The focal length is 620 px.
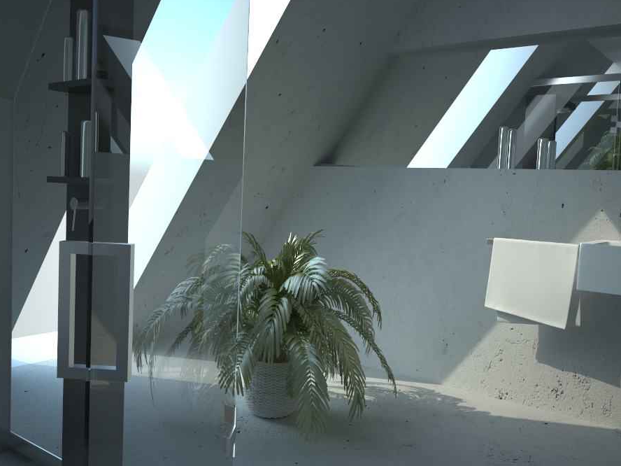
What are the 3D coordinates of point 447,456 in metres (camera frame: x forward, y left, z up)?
(2.55, -0.56, -0.92)

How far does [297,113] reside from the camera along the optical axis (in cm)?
356

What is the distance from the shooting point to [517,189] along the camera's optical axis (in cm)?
323

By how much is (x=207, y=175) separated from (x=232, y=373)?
25.0 inches

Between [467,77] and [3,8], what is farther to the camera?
[467,77]

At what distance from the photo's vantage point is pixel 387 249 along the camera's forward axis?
3.72 meters

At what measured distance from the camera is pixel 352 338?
3.89 meters

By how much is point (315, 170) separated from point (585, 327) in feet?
6.11

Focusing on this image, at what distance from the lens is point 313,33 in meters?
3.19

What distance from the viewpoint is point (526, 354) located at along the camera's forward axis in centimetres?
323

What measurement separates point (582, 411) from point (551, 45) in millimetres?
1866

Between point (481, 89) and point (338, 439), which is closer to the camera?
point (338, 439)

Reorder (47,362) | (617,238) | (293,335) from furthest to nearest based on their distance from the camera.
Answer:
(617,238) > (293,335) > (47,362)

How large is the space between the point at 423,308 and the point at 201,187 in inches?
103

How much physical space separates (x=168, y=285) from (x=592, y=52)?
2.87 metres

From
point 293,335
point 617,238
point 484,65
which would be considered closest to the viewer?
point 293,335

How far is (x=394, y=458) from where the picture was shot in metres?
2.51

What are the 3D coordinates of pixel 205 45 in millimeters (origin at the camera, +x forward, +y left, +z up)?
(1128, 192, 342)

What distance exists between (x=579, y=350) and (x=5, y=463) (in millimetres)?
2599

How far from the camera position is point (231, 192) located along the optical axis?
1468 millimetres

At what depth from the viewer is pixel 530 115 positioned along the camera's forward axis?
3.30 metres

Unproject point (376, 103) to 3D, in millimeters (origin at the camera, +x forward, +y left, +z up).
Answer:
(3877, -413, 811)

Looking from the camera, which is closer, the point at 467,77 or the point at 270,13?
the point at 270,13
